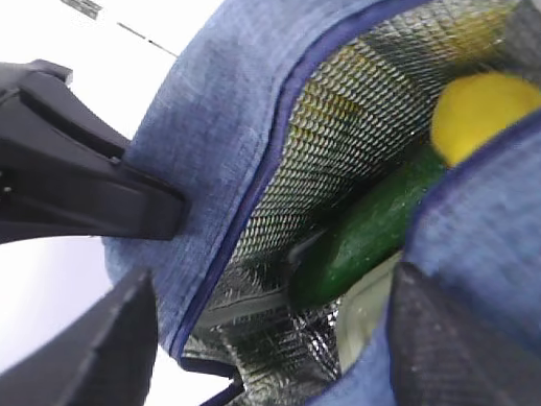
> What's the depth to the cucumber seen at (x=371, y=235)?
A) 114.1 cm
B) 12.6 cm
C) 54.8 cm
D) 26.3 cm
D)
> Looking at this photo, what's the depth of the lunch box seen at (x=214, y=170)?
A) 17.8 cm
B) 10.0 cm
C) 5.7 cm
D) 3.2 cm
A)
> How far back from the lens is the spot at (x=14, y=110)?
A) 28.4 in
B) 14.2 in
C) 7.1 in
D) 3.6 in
C)
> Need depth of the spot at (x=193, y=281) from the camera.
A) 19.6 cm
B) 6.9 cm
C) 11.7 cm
A)
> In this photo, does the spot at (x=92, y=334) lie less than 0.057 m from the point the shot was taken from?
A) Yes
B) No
B)
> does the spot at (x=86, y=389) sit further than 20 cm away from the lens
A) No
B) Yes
A)
